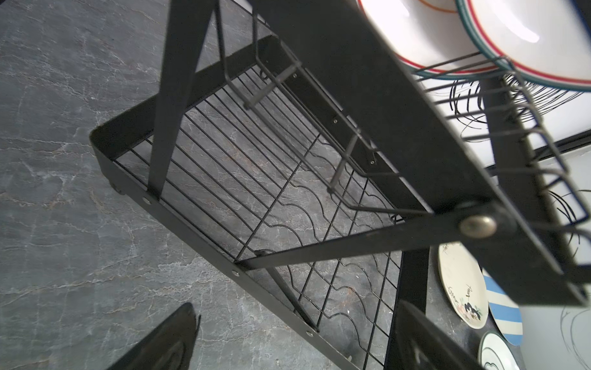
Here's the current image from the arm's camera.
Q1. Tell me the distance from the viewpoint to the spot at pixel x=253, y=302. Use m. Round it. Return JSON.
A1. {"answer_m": 0.25}

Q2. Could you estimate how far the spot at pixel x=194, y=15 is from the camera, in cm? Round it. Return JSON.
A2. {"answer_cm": 6}

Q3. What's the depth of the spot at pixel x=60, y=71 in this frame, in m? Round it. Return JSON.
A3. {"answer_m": 0.23}

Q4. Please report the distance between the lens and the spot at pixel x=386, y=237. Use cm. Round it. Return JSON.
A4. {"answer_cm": 8}

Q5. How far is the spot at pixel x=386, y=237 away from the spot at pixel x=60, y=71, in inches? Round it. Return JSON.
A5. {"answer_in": 13}

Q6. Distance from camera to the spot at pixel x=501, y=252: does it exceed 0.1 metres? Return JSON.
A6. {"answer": false}

